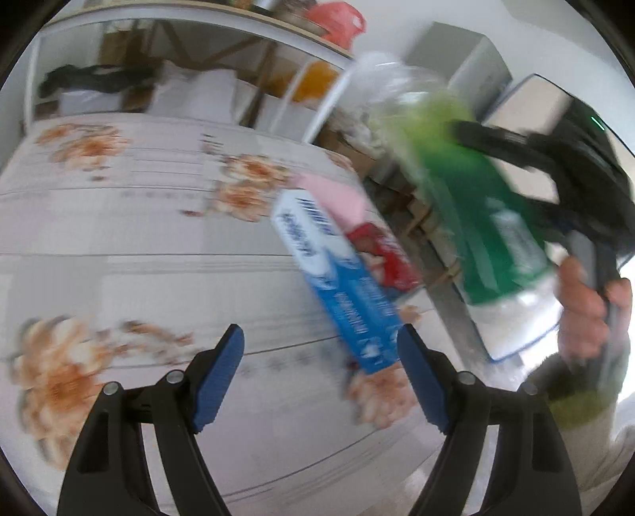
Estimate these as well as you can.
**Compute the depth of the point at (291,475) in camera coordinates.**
around 12.1 cm

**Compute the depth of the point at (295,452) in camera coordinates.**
around 13.4 cm

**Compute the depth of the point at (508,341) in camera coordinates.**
around 111.0 cm

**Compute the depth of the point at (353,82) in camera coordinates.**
around 153.0 cm

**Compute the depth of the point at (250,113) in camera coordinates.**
around 110.2 cm

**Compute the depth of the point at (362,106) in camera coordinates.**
around 171.8 cm

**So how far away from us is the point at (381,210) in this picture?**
around 155.3 cm

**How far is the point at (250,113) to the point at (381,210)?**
around 101.9 cm

